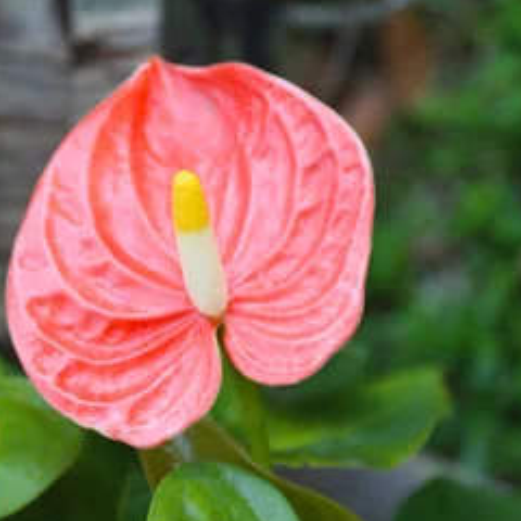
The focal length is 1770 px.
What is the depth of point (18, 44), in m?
0.78
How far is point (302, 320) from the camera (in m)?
0.44
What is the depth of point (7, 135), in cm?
77.3
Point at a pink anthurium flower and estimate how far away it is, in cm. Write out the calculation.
Position in the image: (189, 246)
Edges: (42, 394), (328, 111)
Size in pixels = sqrt((328 - 42)^2 + (394 - 111)^2) = 402 px
True size: about 10.5 cm
Distance = focal length * true size / size in pixels = 1770 * 10.5 / 402 = 46.2 cm
